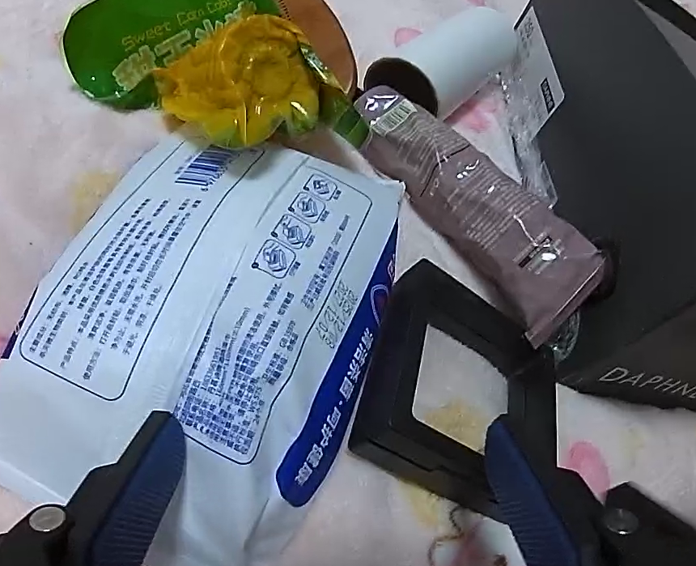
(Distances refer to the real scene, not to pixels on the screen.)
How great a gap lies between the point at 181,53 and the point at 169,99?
24 millimetres

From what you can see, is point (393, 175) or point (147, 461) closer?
point (147, 461)

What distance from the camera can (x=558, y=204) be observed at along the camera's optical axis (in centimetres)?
20.8

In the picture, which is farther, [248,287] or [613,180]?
[613,180]

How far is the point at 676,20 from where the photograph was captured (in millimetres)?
249

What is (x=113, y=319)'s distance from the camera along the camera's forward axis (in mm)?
118

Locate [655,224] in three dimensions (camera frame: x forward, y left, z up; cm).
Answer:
(14.9, -10.7, 2.1)

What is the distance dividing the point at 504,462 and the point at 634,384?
11.2 cm

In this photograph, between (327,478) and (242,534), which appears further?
(327,478)

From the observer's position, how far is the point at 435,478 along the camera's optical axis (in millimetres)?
132

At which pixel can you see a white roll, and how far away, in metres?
[456, 62], 0.220 metres

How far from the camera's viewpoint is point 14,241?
5.14 inches

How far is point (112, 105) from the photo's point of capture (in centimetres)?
17.1

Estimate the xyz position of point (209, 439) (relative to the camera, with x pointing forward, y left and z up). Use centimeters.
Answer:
(10.8, 3.2, -3.6)

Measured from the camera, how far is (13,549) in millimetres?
58

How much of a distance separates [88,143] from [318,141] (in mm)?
92

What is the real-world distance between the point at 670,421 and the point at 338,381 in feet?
0.535

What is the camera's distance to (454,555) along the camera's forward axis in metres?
0.128

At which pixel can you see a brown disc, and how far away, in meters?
(319, 14), 0.236 meters

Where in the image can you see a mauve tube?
[481, 208]
